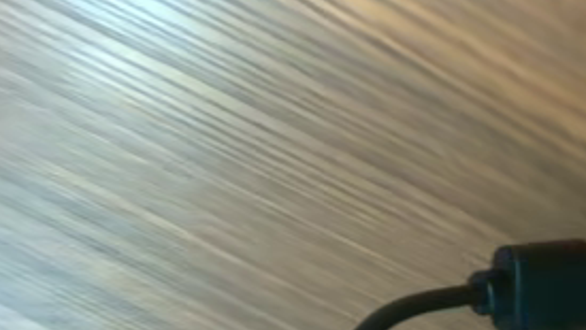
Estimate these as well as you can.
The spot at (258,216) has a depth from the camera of 0.15 meters.
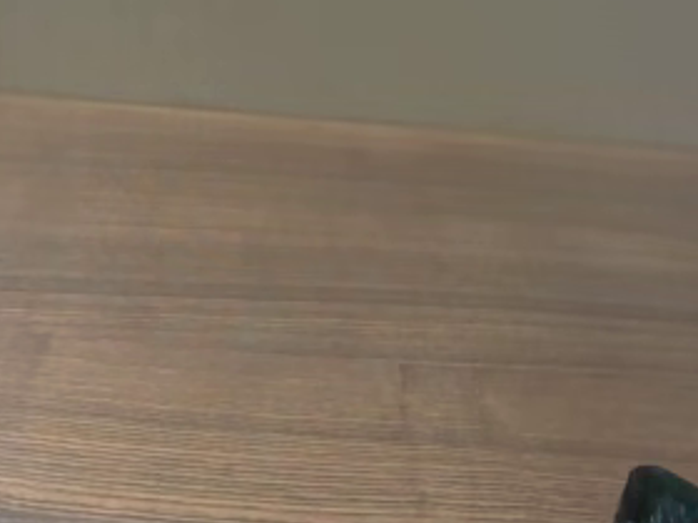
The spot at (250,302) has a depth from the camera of 0.41 meters.
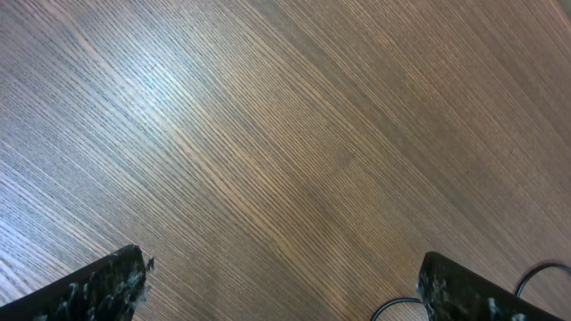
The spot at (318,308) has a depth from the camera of 0.23 meters.
